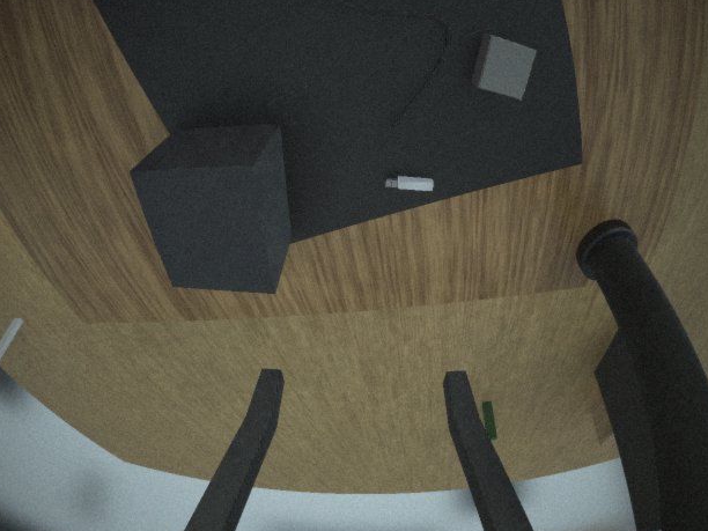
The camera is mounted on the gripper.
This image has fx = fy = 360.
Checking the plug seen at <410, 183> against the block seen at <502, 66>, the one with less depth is the block.
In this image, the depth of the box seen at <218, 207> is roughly 28.2 cm.
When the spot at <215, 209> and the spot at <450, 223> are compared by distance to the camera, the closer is the spot at <215, 209>.
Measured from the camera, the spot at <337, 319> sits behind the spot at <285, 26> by 125.7 cm.
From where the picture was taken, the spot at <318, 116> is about 32.0 cm away.
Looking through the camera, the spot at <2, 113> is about 29.3 cm away.
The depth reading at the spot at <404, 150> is 34.0 cm.
